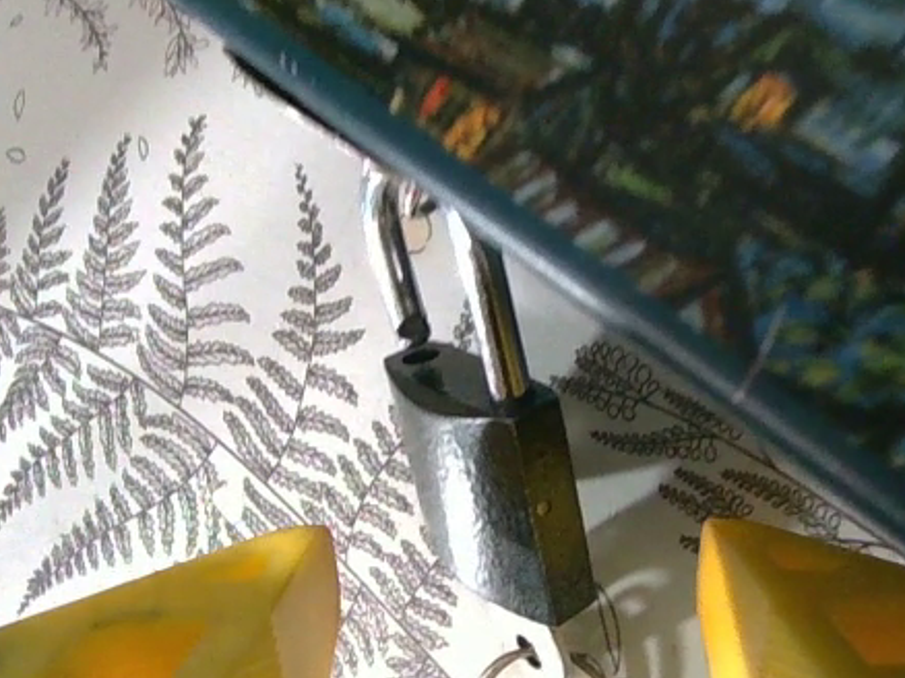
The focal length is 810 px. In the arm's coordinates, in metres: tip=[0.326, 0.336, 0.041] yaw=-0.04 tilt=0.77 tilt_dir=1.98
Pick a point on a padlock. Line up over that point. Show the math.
Padlock: pixel (498, 501)
Where the gripper would land: (534, 557)
Gap right in the picture: about -0.002 m
Gap up in the picture: about 0.007 m
Picture right, in the arm's axes = (cos(yaw), sin(yaw)) = (cos(-0.04), sin(-0.04)) = (0.999, -0.040)
Picture up, in the arm's axes = (-sin(yaw), cos(yaw)) = (0.040, 0.999)
Move = gap right * picture right + gap up * picture up = -0.002 * (0.999, -0.040) + 0.007 * (0.040, 0.999) = (-0.002, 0.007) m
Goal = tip + move = (0.326, 0.336) + (-0.002, 0.007) = (0.324, 0.343) m
Length of the move = sqrt((-0.002)^2 + 0.007^2) = 0.007 m
Lined up already (within 0.02 m)? 0.007 < 0.02, so yes
